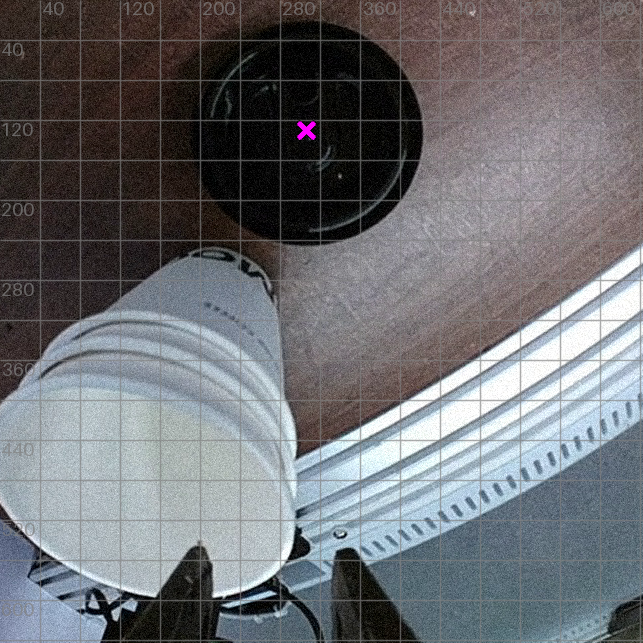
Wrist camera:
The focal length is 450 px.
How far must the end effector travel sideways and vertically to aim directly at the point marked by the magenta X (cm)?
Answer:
Right 1.4 cm / up 9.2 cm.
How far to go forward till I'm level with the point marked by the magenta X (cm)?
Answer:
13.1 cm.
